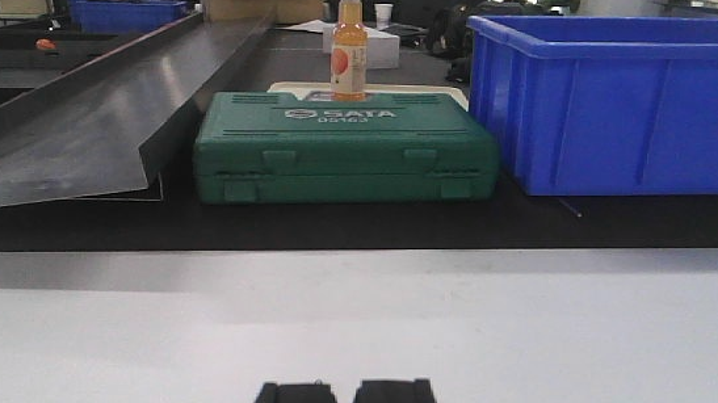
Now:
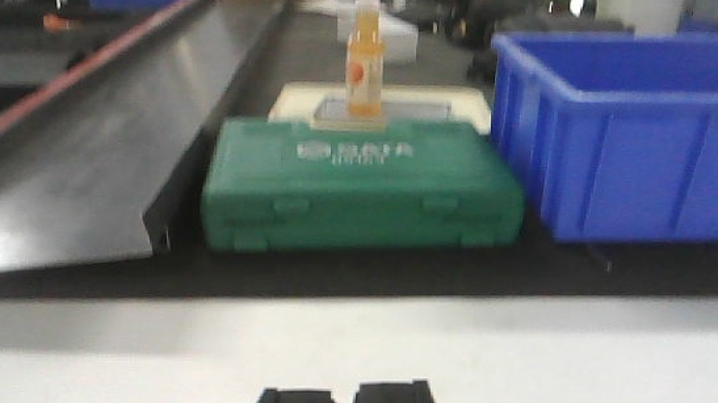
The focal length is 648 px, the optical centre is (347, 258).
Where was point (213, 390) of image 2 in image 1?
[205, 315]
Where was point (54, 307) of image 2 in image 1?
[51, 255]
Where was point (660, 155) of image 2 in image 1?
[625, 105]
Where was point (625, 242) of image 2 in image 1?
[596, 193]
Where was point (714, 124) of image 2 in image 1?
[672, 71]
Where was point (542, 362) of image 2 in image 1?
[518, 292]
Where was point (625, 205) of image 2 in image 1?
[594, 156]
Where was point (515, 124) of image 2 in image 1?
[491, 94]
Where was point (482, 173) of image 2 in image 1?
[460, 128]
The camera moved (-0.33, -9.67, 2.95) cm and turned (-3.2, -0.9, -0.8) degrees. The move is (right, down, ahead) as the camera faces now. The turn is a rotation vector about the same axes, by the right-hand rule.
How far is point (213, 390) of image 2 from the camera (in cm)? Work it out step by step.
Same point in image 1: (205, 315)
Lens distortion: small
Without the rotation = (205, 315) rotated by (3.2, 0.9, 0.8) degrees = (216, 277)
Shift in y = 277 − 390 = -113 px
Pixels from centre = 277 − 258 = 19 px
Depth = (focal length × move down − pixels from centre × move ahead) / shift = (648 × (-9.67) − 19 × 2.95) / (-113) = (-6266.16 − 56.05) / (-113) = -6322.21 / (-113) = 55.9 cm
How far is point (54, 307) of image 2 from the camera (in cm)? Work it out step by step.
Same point in image 1: (51, 255)
Lens distortion: small
Without the rotation = (51, 255) rotated by (3.2, 0.9, 0.8) degrees = (63, 215)
Shift in y = 215 − 307 = -92 px
Pixels from centre = 215 − 258 = -43 px
Depth = (focal length × move down − pixels from centre × move ahead) / shift = (648 × (-9.67) − (-43) × 2.95) / (-92) = (-6266.16 − (-126.85)) / (-92) = -6139.31 / (-92) = 66.7 cm
